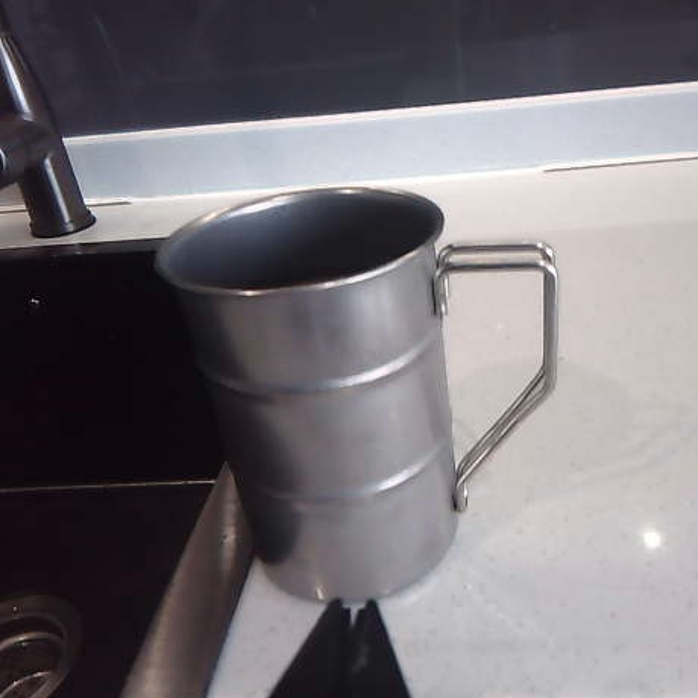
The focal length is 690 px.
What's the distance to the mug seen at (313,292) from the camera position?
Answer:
0.16m.
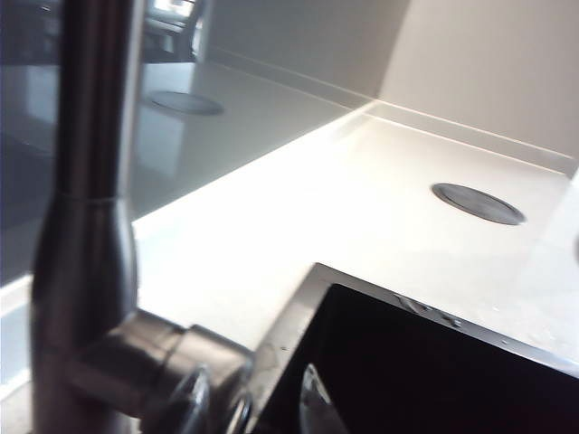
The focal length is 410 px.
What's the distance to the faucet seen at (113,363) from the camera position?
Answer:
0.16m.
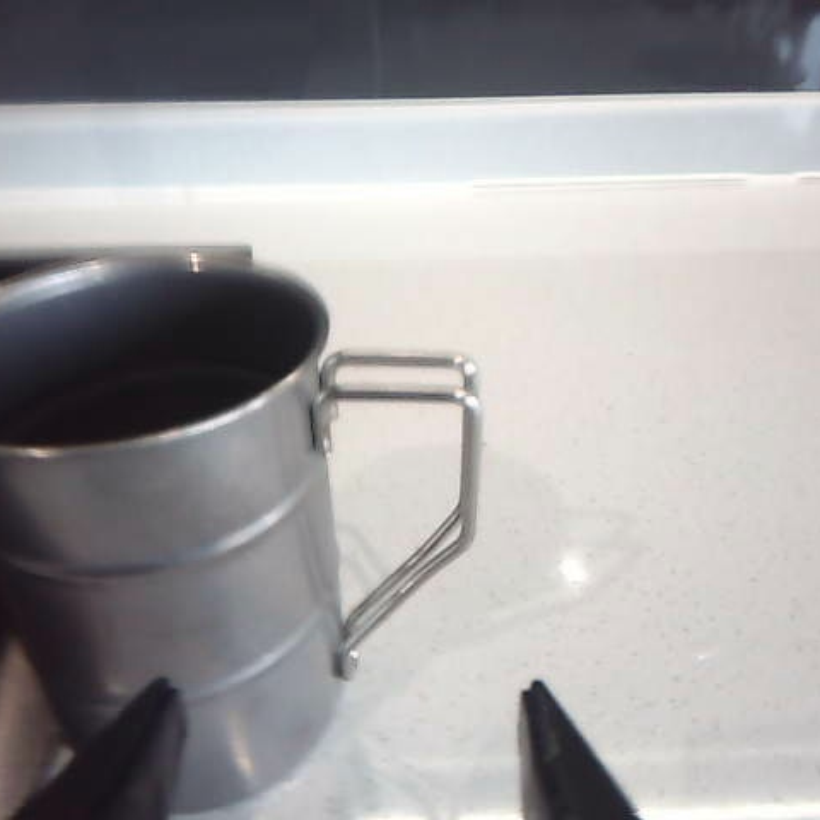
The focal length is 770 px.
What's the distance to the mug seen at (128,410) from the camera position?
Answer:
0.19m.
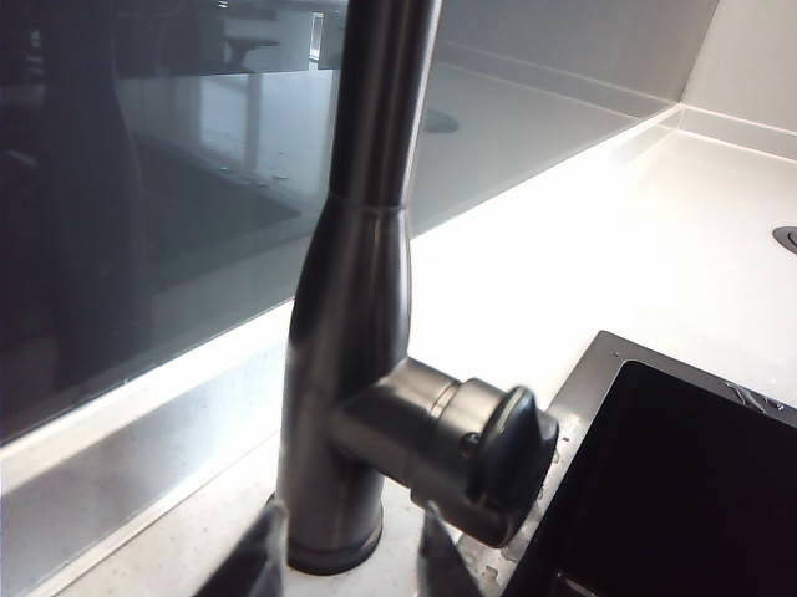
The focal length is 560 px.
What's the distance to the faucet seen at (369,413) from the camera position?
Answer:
0.18m.
